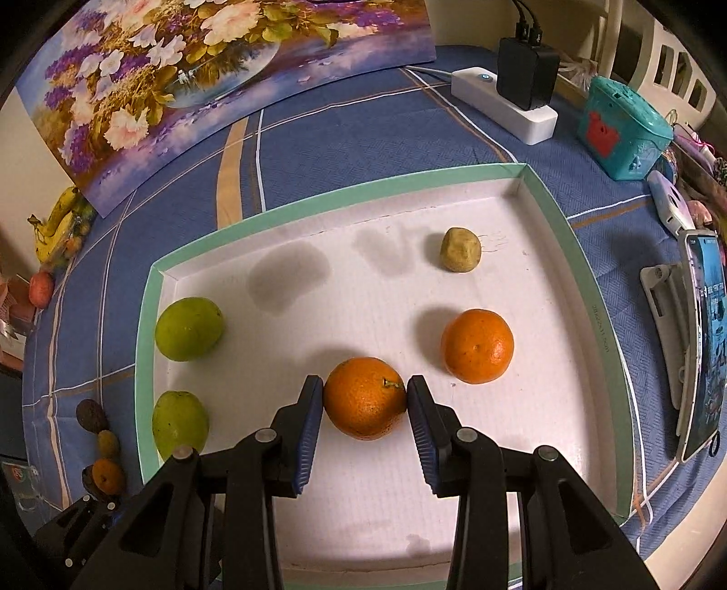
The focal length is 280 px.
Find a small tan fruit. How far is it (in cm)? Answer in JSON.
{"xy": [459, 250], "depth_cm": 13.8}
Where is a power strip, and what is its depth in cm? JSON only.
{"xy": [505, 106], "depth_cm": 17.5}
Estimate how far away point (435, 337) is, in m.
0.145
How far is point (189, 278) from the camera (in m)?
0.193
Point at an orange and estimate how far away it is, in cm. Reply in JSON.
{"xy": [363, 397], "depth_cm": 11.0}
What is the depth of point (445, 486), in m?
0.066
